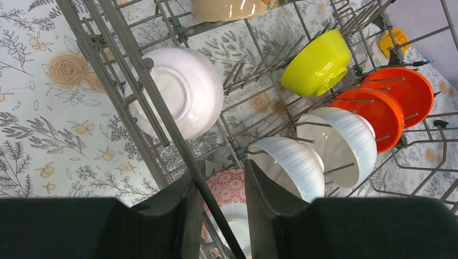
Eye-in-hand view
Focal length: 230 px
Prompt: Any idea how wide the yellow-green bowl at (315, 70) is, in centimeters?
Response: 9.8

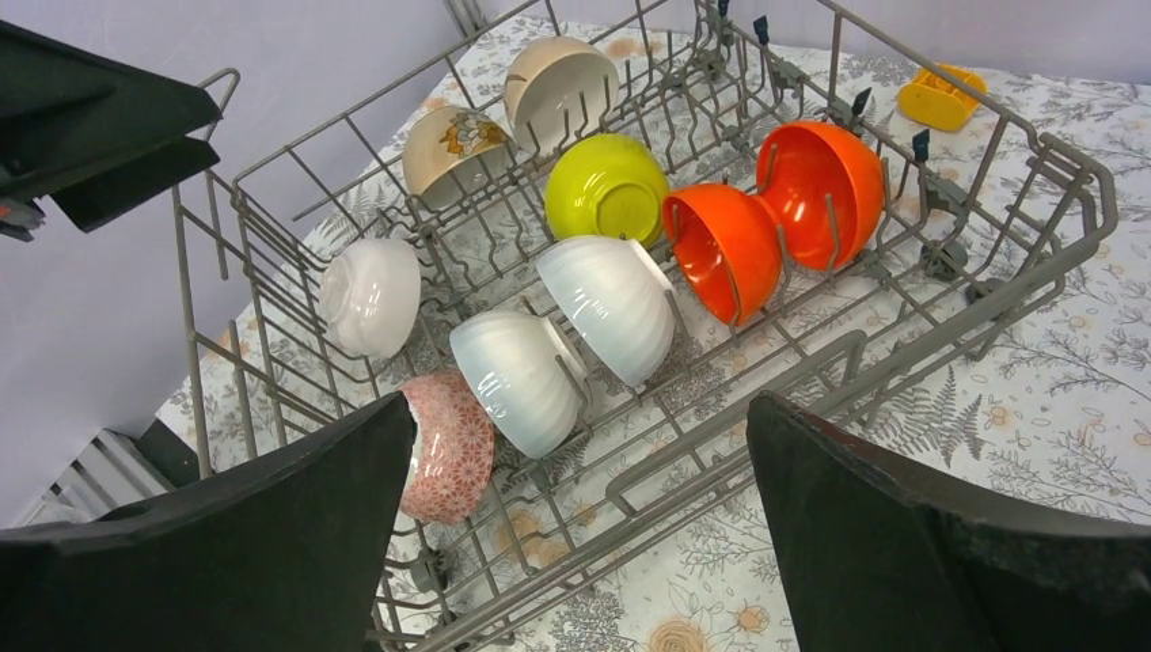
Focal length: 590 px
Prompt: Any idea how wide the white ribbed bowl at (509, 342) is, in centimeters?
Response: 7.5

